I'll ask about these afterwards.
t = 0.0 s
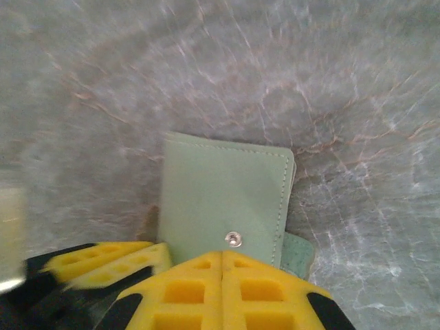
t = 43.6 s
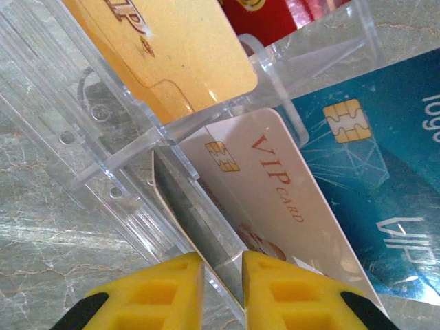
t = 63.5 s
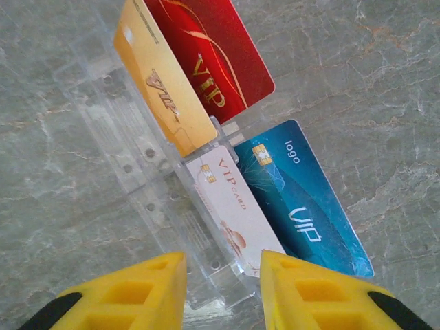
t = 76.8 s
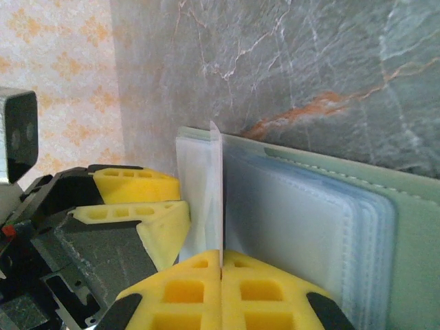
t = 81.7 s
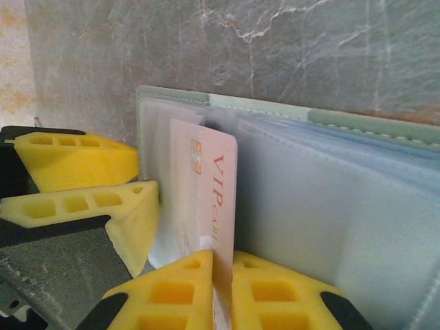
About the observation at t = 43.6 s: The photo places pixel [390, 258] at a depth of 8.7 cm.
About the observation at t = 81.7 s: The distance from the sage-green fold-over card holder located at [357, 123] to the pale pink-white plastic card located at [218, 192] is 4.6 cm.
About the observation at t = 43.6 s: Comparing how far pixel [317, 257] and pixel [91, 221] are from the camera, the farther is pixel [91, 221].
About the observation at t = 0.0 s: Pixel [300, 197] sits 14.8 cm from the camera.
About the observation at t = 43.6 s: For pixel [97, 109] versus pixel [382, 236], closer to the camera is pixel [382, 236].
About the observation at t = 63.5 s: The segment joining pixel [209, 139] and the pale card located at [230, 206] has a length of 4.3 cm.
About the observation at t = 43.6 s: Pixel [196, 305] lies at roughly 7.5 cm from the camera.
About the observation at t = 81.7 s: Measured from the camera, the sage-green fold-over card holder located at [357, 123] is 6.4 cm away.
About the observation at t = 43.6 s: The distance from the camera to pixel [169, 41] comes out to 6.3 cm.
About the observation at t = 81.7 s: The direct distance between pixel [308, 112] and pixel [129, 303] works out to 6.5 cm.
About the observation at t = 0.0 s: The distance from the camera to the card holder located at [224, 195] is 15.2 cm.
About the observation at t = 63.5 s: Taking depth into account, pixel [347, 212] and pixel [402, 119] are 10.0 cm apart.
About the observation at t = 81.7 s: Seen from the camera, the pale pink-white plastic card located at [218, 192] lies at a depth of 8.9 cm.
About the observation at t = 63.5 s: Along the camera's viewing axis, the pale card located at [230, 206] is 16.0 cm out.
